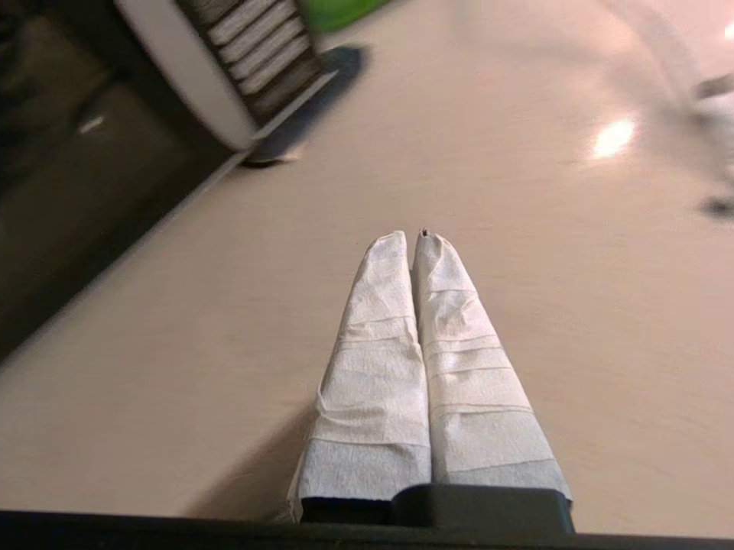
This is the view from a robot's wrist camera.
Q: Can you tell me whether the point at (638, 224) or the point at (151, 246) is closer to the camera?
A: the point at (638, 224)
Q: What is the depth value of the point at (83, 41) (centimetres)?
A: 30.6 cm
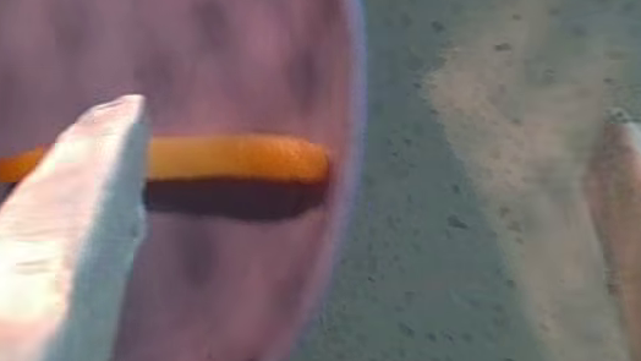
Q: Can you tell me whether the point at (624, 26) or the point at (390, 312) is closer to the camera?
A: the point at (624, 26)
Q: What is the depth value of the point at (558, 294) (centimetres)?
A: 21.9 cm
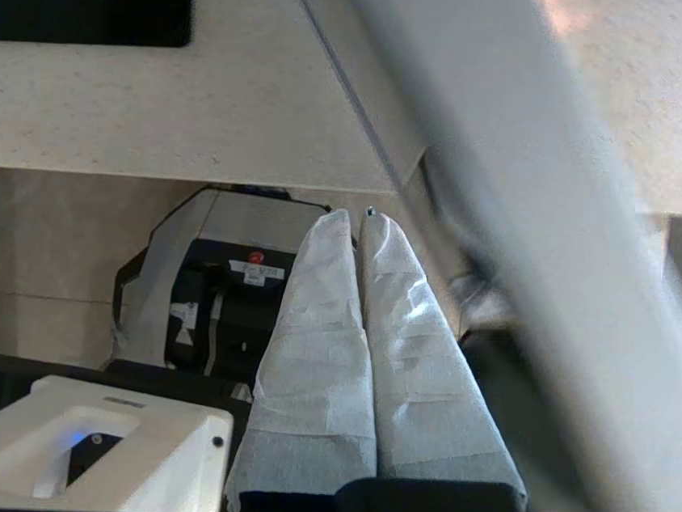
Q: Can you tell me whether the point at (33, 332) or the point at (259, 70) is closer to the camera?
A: the point at (259, 70)
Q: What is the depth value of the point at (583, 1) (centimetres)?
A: 38.1 cm
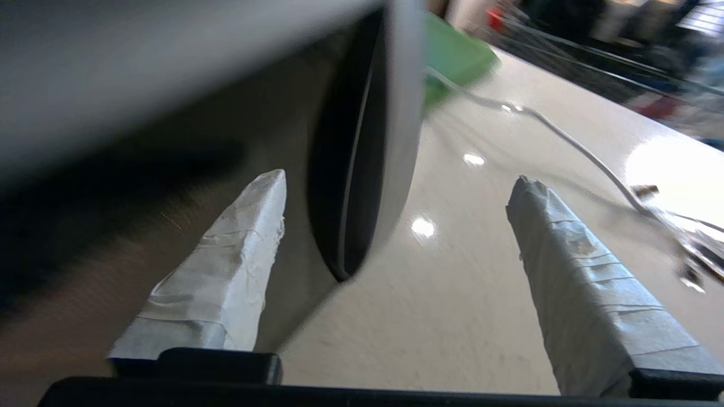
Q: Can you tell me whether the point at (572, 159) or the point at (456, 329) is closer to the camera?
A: the point at (456, 329)
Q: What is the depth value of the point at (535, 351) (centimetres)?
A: 34.5 cm
